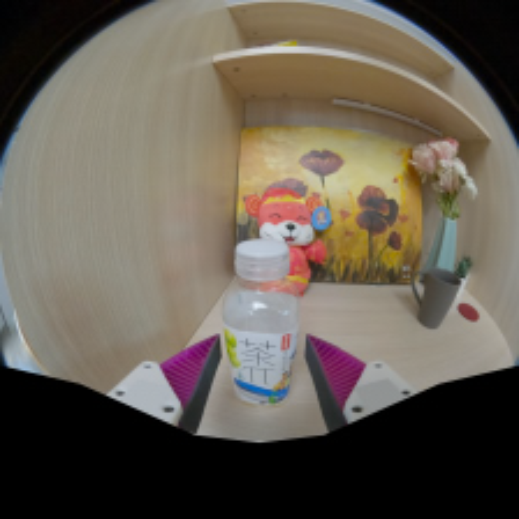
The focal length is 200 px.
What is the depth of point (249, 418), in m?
0.17
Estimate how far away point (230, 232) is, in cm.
47.6
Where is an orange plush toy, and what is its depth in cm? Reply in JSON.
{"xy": [286, 214], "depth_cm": 37.4}
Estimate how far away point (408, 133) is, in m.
0.39
